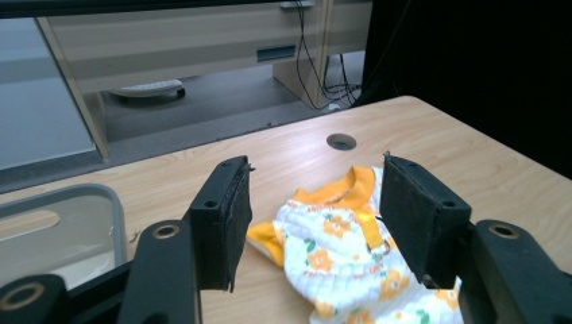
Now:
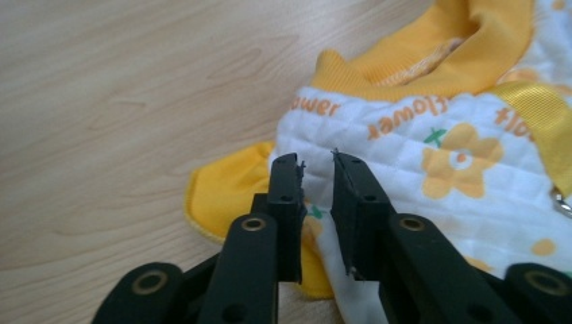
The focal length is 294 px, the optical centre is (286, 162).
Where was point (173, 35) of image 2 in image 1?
hidden
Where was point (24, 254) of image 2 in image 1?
hidden
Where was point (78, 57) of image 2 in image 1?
[187, 206]
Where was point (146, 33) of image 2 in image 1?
hidden
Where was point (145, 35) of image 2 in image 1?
hidden
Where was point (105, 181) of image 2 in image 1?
hidden
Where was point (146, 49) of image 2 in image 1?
hidden
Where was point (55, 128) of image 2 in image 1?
hidden
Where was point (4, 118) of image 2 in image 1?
hidden
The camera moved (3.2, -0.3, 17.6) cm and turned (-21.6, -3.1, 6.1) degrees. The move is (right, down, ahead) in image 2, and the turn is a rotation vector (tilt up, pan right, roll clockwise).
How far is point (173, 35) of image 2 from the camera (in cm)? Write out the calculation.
In image 1: hidden, so can't triangulate
Depth ~ 19.3 cm
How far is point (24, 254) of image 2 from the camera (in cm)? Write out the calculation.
In image 1: hidden, so can't triangulate
Depth ~ 12.7 cm
